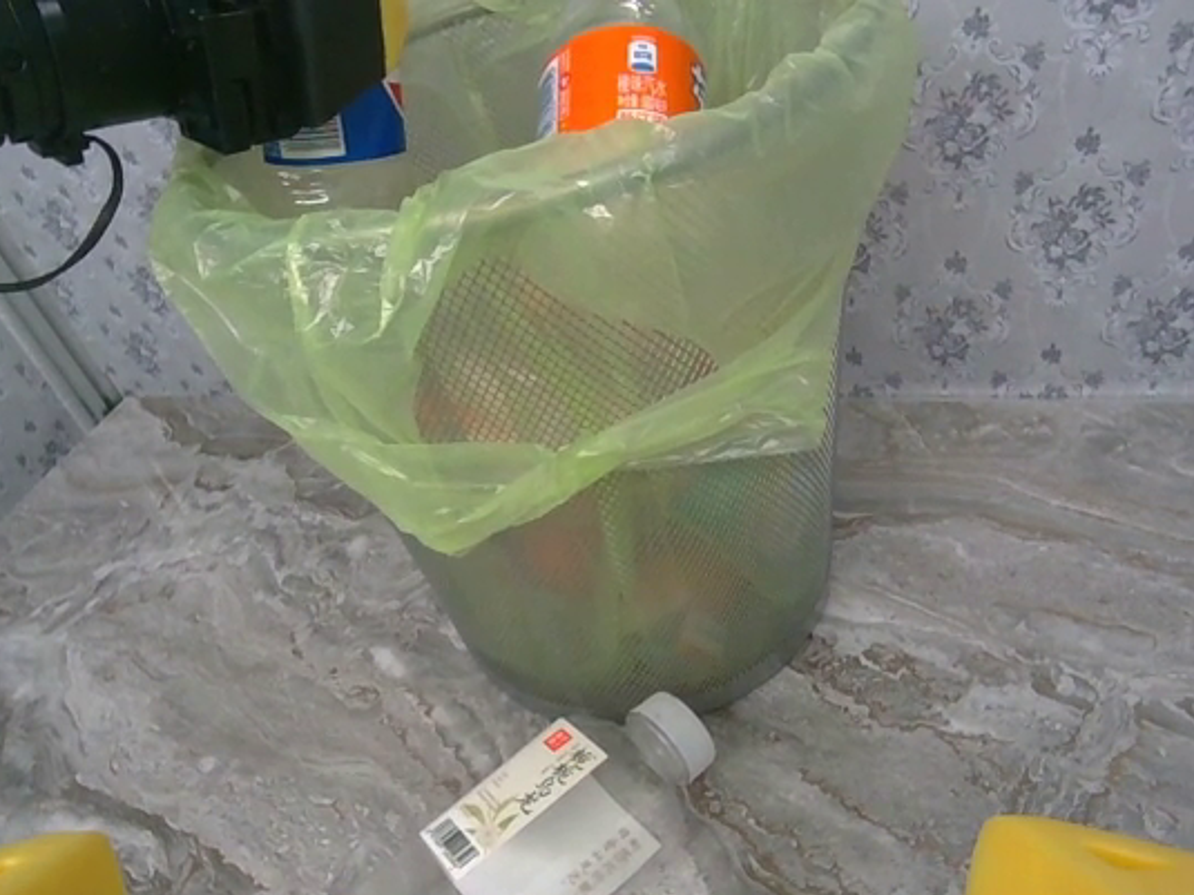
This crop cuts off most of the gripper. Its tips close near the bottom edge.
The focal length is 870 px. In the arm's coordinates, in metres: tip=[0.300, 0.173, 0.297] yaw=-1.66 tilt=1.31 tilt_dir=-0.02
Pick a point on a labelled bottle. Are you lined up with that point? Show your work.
Labelled bottle: at (347, 161)
Going straight down, the gripper lands: below the image
Error right in the image ≈ -0.073 m
Error up in the image ≈ 0.299 m
Image right, in the arm's axes = (cos(yaw), sin(yaw)) = (cos(-1.66), sin(-1.66)) = (-0.089, -0.996)
Image up, in the arm's axes = (-sin(yaw), cos(yaw)) = (0.996, -0.089)
Move = error right · image right + error up · image up = -0.073 · (-0.089, -0.996) + 0.299 · (0.996, -0.089) = (0.304, 0.046) m
Target = tip + move = (0.300, 0.173) + (0.304, 0.046) = (0.604, 0.219) m
Distance to move = √(0.304² + 0.046²) = 0.307 m
Lined up (within 0.02 m)? 0.307 ≥ 0.02, so no
